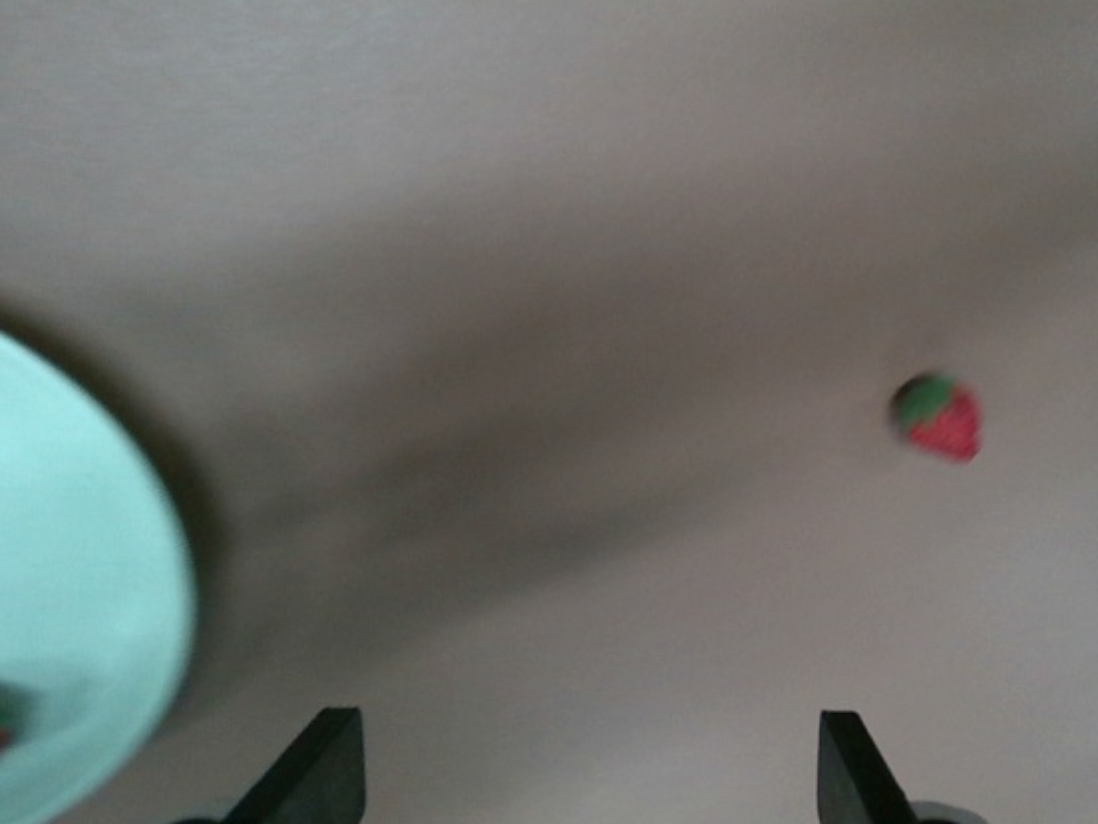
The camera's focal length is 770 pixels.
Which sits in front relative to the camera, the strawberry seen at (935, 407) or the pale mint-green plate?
The pale mint-green plate is closest.

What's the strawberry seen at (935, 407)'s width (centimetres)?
I'd say 3.7 centimeters.

